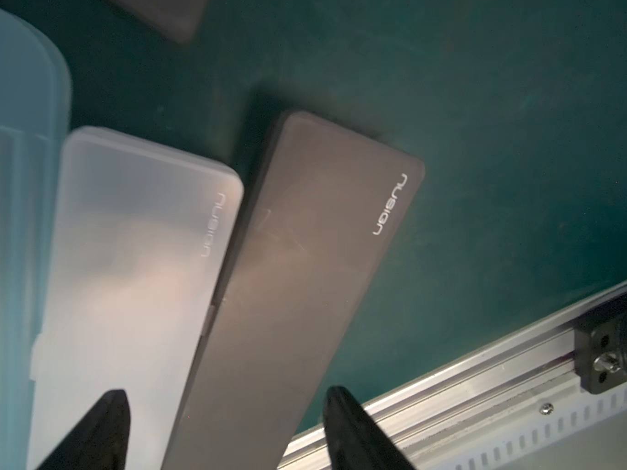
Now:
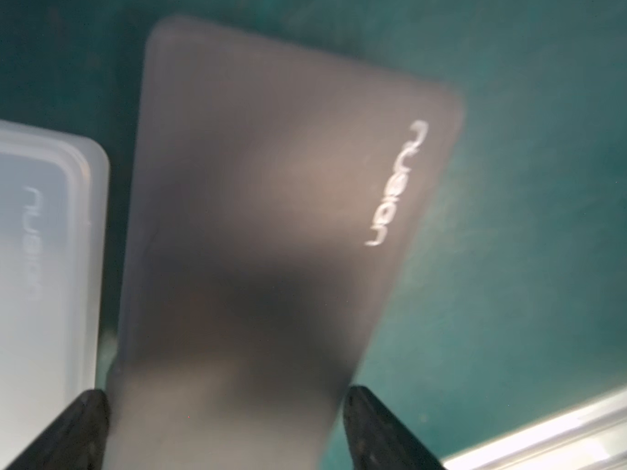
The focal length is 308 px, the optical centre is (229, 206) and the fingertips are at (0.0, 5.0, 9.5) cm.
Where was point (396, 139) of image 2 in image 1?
[392, 181]
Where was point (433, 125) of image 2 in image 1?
[410, 176]
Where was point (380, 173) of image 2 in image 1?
[383, 197]
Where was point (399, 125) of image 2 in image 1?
[394, 175]
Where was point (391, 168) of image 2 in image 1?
[389, 195]
